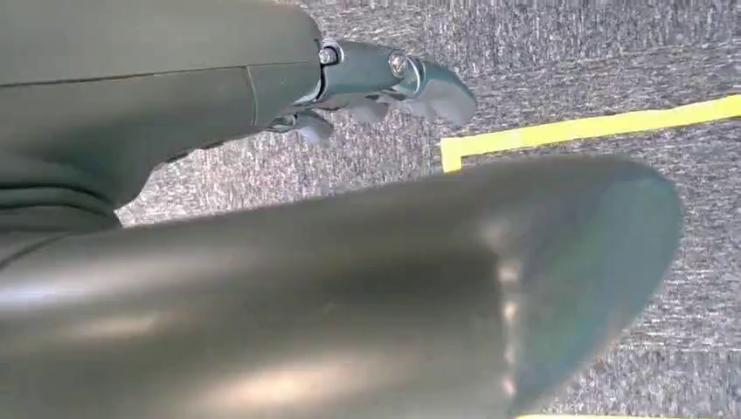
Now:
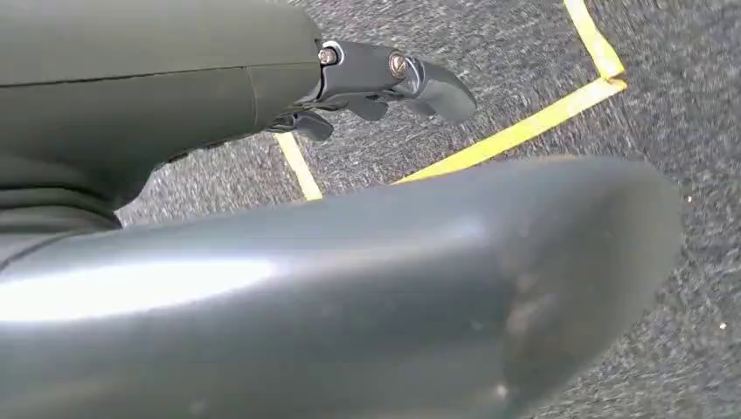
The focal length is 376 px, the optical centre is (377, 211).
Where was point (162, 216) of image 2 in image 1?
hidden
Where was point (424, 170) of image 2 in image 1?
hidden
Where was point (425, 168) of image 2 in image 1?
hidden
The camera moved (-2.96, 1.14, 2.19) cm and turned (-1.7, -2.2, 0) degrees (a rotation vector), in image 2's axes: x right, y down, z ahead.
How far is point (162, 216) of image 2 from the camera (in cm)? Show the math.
In image 1: hidden, so can't triangulate
Depth by eye ≈ 54.3 cm
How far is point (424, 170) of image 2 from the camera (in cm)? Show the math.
In image 1: hidden, so can't triangulate
Depth by eye ≈ 45.3 cm
